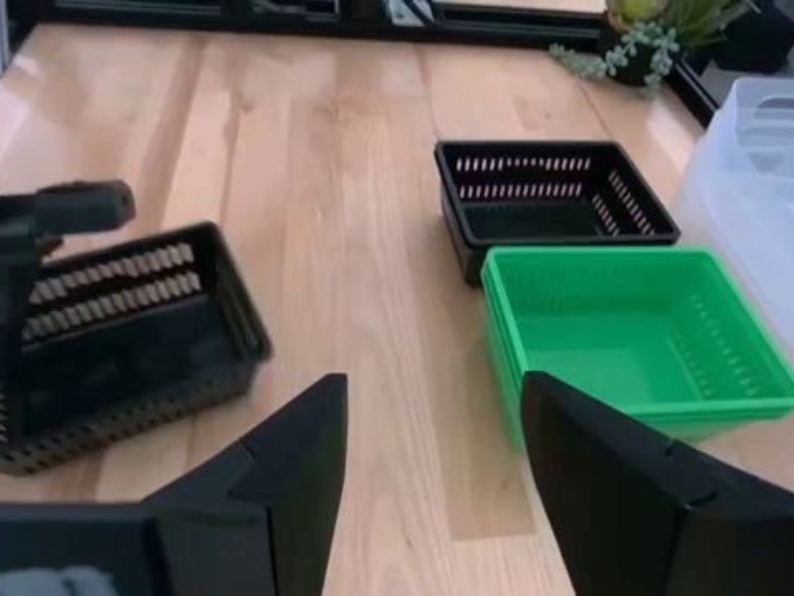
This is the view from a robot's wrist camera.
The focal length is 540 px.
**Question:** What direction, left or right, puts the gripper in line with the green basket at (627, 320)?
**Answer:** Right.

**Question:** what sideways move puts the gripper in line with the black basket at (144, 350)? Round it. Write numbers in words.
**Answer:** Left sixteen centimetres.

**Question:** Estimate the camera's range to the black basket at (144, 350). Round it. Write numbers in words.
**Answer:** Thirty-three centimetres.

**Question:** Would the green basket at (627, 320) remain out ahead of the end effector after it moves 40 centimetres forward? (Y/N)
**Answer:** N.

